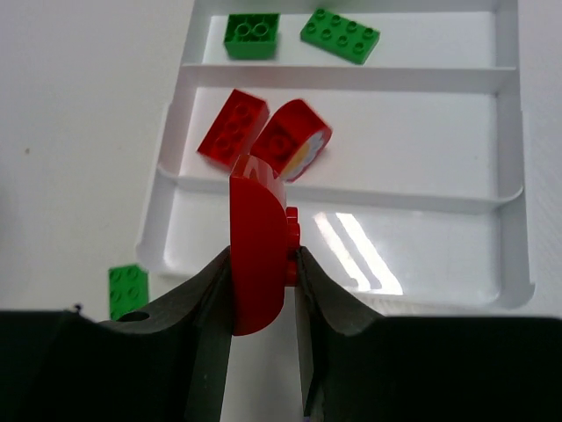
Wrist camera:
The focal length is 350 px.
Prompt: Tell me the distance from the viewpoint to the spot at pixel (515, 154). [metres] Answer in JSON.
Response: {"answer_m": 0.237}

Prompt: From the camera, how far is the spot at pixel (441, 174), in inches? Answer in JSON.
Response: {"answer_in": 10.6}

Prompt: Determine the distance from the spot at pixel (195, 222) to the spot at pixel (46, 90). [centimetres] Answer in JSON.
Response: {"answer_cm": 23.0}

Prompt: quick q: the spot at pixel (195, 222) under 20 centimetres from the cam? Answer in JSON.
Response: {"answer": false}

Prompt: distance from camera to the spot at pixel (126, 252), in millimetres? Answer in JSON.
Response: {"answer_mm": 301}

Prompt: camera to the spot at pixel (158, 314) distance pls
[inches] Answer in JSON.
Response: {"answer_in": 3.1}

